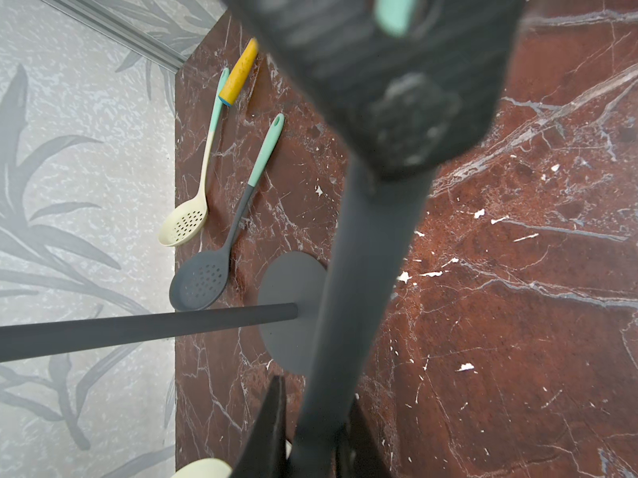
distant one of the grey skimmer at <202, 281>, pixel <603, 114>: the grey skimmer at <202, 281>
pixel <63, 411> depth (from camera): 42.6cm
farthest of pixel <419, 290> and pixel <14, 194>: pixel <14, 194>
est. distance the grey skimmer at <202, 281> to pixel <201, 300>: 3.6cm
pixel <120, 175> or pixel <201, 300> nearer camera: pixel <201, 300>
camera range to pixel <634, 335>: 16.7cm
